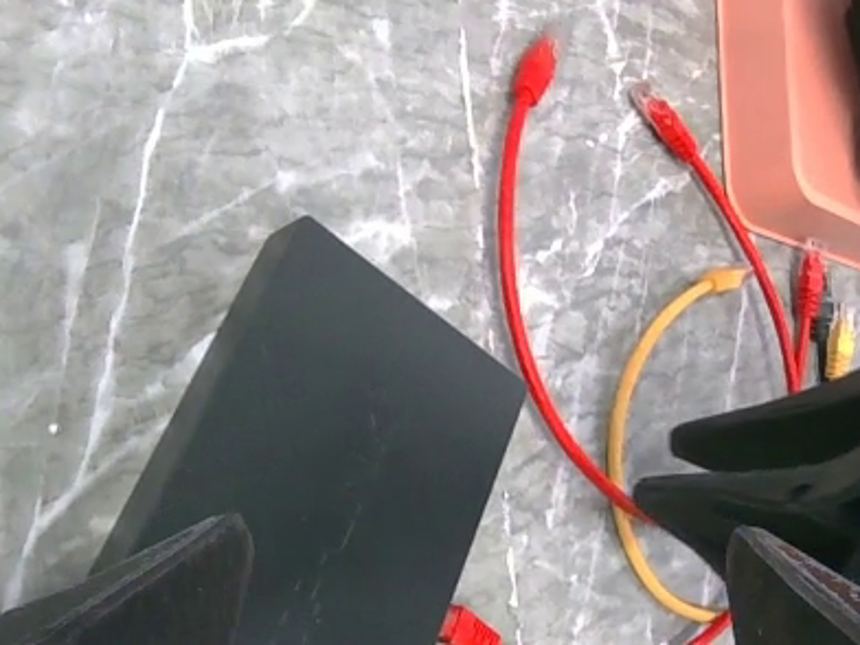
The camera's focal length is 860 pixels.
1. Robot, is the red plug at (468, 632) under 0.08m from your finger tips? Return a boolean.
false
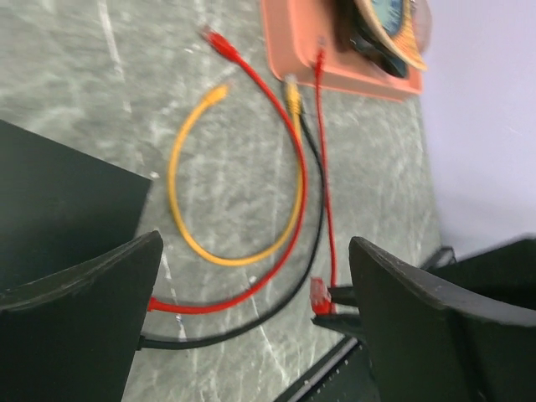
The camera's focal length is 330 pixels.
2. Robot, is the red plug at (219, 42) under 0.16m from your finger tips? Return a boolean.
false
